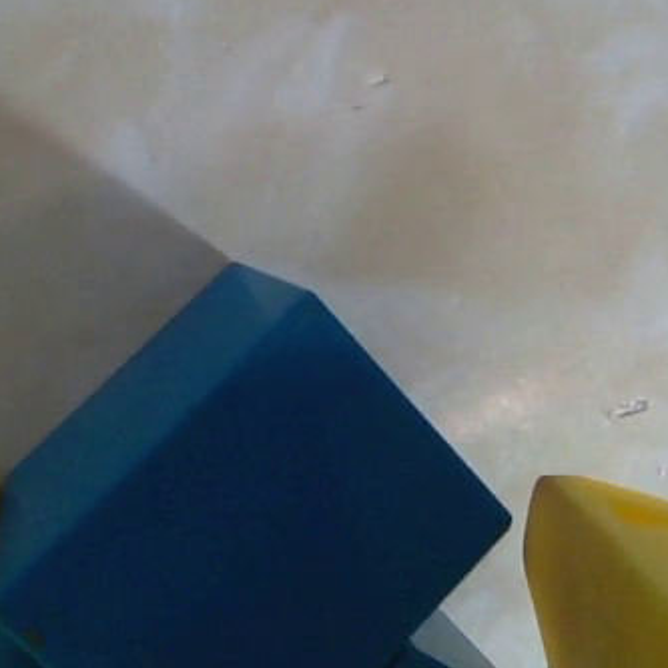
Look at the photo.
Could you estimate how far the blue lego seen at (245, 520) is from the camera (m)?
0.069 metres
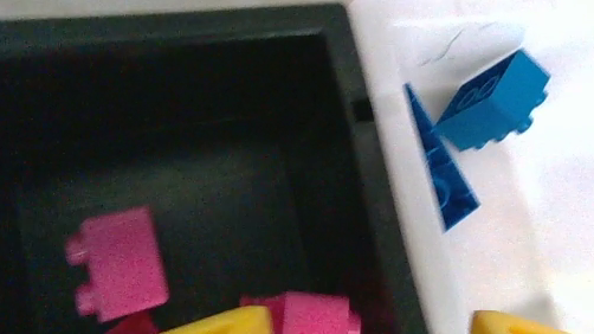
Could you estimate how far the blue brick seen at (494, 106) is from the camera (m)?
0.193 metres
